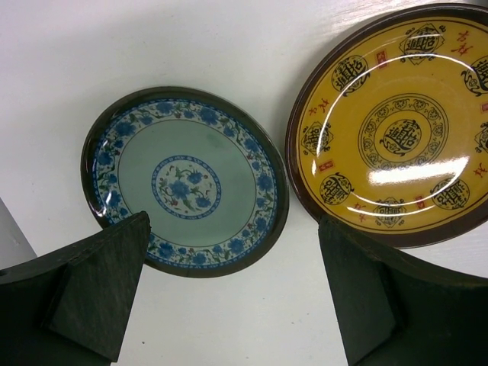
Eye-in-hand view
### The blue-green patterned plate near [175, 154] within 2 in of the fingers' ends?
No.

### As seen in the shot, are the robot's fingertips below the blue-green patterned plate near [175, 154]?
Yes.

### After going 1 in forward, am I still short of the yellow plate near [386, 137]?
Yes.

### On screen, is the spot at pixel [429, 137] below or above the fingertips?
Above.

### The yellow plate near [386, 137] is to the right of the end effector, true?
Yes.

